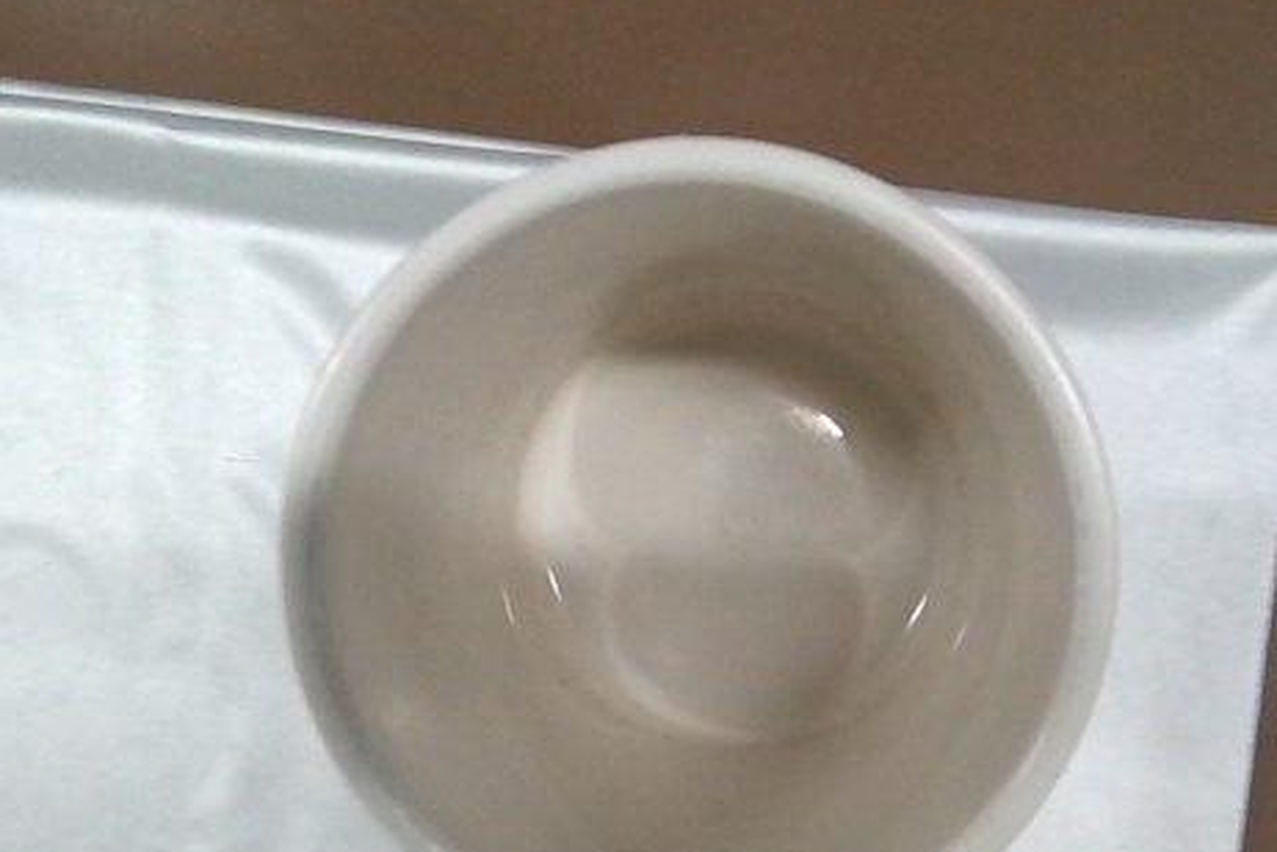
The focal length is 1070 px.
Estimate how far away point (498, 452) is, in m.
0.182
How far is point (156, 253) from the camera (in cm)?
40.3
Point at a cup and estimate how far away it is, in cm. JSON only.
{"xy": [700, 524], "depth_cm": 20.0}
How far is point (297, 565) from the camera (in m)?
0.126
